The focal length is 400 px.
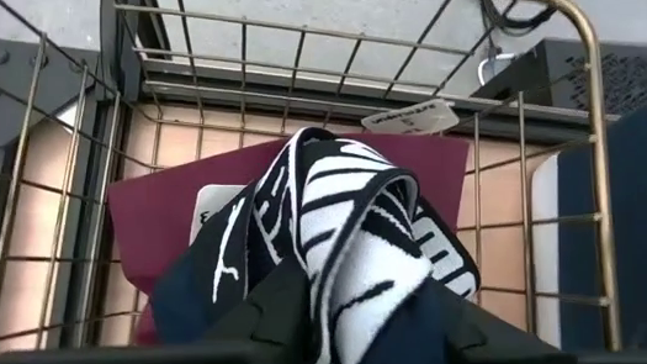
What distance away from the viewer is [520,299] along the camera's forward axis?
257 millimetres

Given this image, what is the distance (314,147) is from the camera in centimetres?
12.3

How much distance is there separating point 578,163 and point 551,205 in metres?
0.030

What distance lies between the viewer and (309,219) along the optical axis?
0.094 m

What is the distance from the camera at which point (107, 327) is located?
8.38 inches

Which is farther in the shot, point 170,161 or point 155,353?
point 170,161

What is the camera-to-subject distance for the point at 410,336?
0.069 metres

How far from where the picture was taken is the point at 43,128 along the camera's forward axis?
22.6cm

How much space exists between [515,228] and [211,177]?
0.202 meters

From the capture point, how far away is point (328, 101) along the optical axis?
258 millimetres

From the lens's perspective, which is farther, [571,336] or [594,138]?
[571,336]

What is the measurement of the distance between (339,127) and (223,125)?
7.5 centimetres

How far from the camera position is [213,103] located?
0.247m

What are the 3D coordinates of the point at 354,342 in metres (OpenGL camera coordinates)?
(0.006, -0.030, -0.073)

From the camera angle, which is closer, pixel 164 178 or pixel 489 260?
pixel 164 178

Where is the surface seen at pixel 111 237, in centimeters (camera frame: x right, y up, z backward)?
(-12.1, -3.2, -22.1)

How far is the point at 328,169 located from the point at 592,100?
11.3cm
